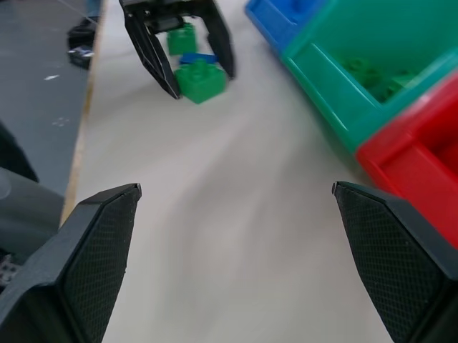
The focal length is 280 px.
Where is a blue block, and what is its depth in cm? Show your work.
Location: (189, 57)
Edges: (180, 58), (217, 58)
Apparent size = 217 − 180 = 37 px
Physical size ≈ 3.4 cm
Depth = focal length × physical size ÷ apparent size = 280 × 3.4 ÷ 37 = 25.7 cm
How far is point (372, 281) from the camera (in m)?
0.078
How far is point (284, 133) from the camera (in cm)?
21.2
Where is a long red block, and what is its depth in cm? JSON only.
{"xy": [409, 158], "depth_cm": 14.3}
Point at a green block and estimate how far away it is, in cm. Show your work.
Location: (201, 80)
Edges: (180, 88), (224, 72)
Apparent size = √((224 − 180)² + (88 − 72)²) = 47 px
Physical size ≈ 4.0 cm
Depth = focal length × physical size ÷ apparent size = 280 × 4.0 ÷ 47 = 23.8 cm
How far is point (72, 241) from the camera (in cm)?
6.2
